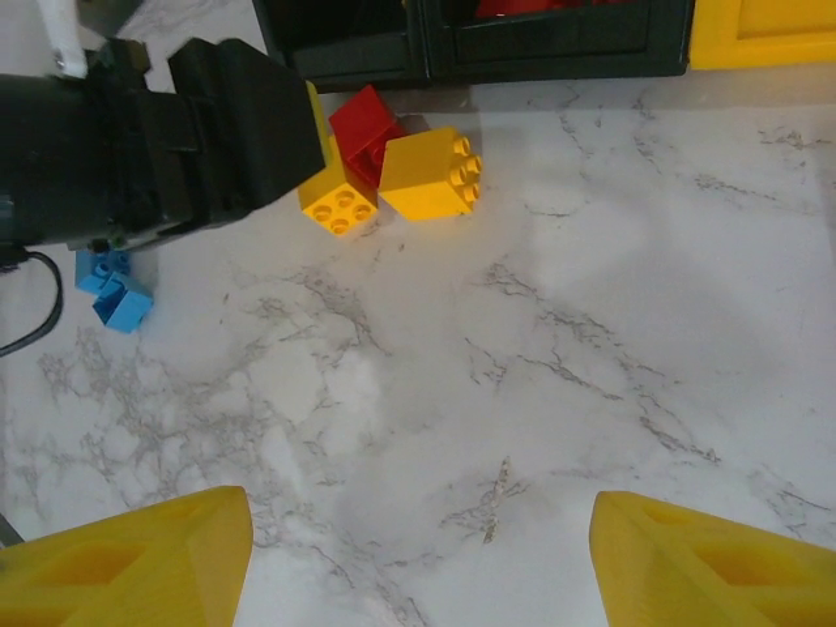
**Comparing closeness to the camera, which of these claims is accurate: the yellow lego at pixel x=431, y=169 is nearer or the blue brick at pixel x=123, y=303 is nearer?**
the yellow lego is nearer

**If a function returns true when its first argument is farther from the camera, does `check(the yellow lego at pixel x=431, y=169, the blue brick at pixel x=123, y=303)` return true?**
no

**Scanning this image left to right, as in English, would you reach the blue brick at pixel x=123, y=303 before or after the centre?**
before

**Looking at this photo, which side of the red lego at pixel x=363, y=123 holds the blue brick at pixel x=123, y=303, right or left?**
left

